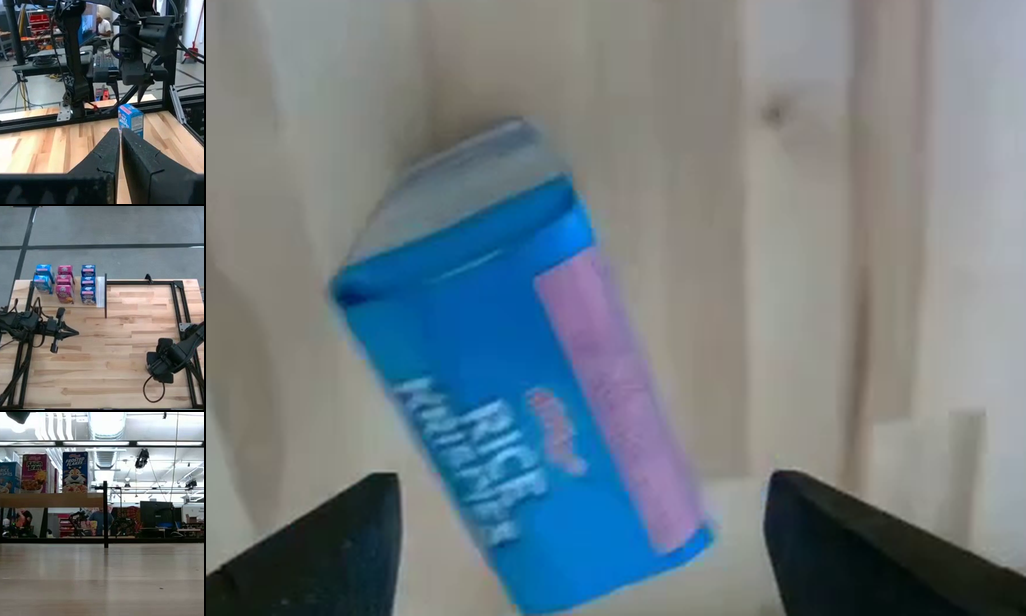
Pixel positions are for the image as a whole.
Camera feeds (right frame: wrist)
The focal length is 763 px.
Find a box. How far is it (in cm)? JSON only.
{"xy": [524, 412], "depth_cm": 11.9}
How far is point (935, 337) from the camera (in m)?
0.26
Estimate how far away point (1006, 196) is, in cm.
24.2
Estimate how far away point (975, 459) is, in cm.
28.2
